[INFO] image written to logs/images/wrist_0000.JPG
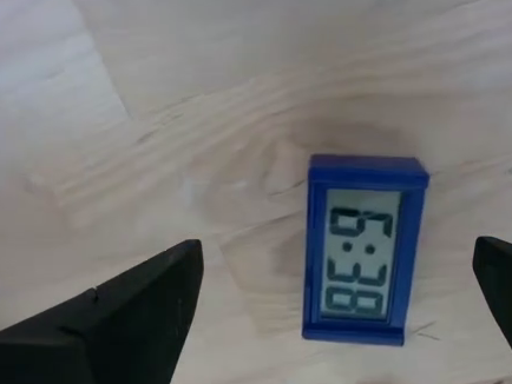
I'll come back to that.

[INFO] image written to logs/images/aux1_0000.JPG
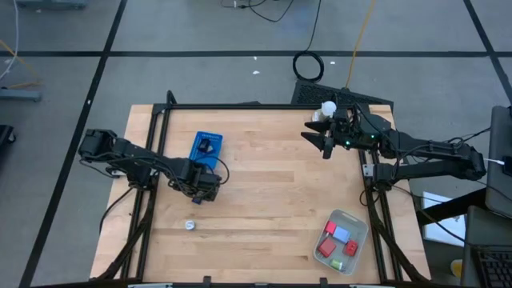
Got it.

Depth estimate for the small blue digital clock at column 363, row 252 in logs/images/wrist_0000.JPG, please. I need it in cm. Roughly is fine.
13 cm

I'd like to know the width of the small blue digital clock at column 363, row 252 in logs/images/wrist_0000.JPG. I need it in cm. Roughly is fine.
4 cm

